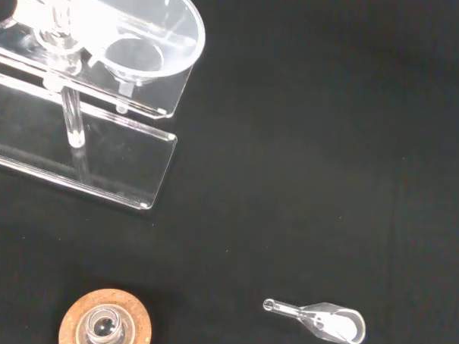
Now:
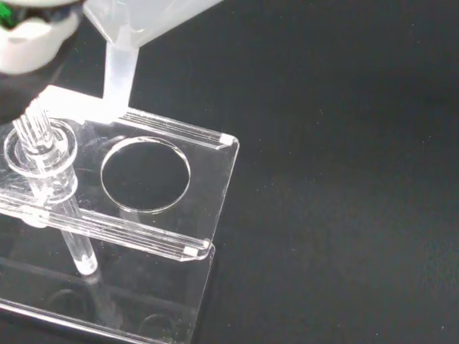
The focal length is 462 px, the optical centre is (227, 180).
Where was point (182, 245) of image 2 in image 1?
[156, 108]
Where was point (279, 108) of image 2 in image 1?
[239, 36]
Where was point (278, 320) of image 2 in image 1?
[220, 194]
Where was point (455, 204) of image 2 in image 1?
[365, 126]
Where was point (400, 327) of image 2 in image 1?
[308, 207]
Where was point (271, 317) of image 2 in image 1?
[215, 191]
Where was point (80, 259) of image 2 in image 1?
[72, 132]
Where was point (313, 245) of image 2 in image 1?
[253, 145]
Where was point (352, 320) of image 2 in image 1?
[274, 199]
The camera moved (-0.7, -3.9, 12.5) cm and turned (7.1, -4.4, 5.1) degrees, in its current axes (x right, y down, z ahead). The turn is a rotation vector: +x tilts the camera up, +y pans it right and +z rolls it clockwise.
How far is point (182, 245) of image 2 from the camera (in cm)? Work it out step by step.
Match in image 1: (156, 108)
Lens distortion: small
Without the rotation = (156, 108) rotated by (-7.1, 4.4, -5.1) degrees = (189, 171)
Parallax in y = 171 - 245 = -74 px
Pixels from centre = 171 - 180 = -9 px
Depth = (focal length · move down - pixels from centre · move ahead) / parallax = (462 · (-3.9) - (-9) · 12.5) / (-74) = (-1801.8 - (-112.5)) / (-74) = -1689.3 / (-74) = 22.8 cm
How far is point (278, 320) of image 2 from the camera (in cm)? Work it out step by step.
Match in image 1: (220, 194)
Lens distortion: small
Without the rotation = (220, 194) rotated by (-7.1, 4.4, -5.1) degrees = (260, 251)
Parallax in y = 251 - 320 = -69 px
Pixels from centre = 251 - 180 = 71 px
Depth = (focal length · move down - pixels from centre · move ahead) / parallax = (462 · (-3.9) - 71 · 12.5) / (-69) = (-1801.8 - 887.5) / (-69) = -2689.3 / (-69) = 39.0 cm
